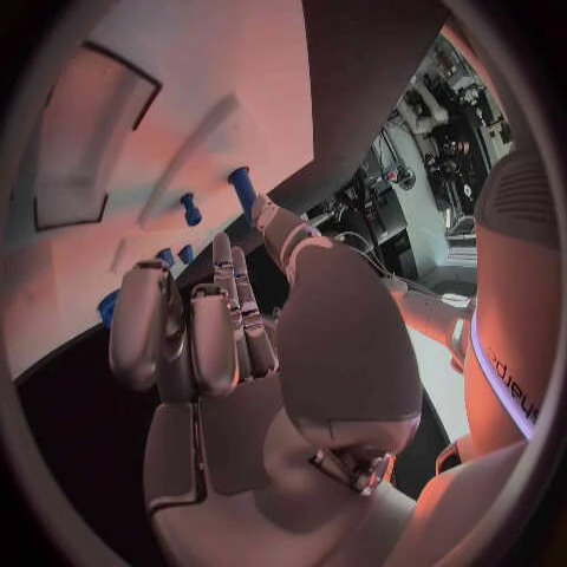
Prompt: is the spot at pixel (x=246, y=188) further away than 6.5 cm from cam
Response: yes

Prompt: closest to cam between the spot at pixel (x=209, y=217) and the spot at pixel (x=170, y=240)?
Response: The spot at pixel (x=170, y=240) is closer.

Prompt: In terms of depth, which comes first from the camera: the spot at pixel (x=333, y=154) or the spot at pixel (x=327, y=118)?
Response: Should be the spot at pixel (x=327, y=118).

Prompt: How far does the spot at pixel (x=232, y=170) lie from the point of view of this shot?
Response: The depth is 12.6 cm.

Prompt: Find the depth of the spot at pixel (x=414, y=299).
Response: Maybe 36.7 cm.

Prompt: Not the pixel distance, the real one: how far is the spot at pixel (x=170, y=240) from the spot at pixel (x=414, y=299)?
Response: It's about 56.6 cm.

Prompt: How far is it from the spot at pixel (x=246, y=188) over to the spot at pixel (x=327, y=118)?
Response: I get 11.2 cm.

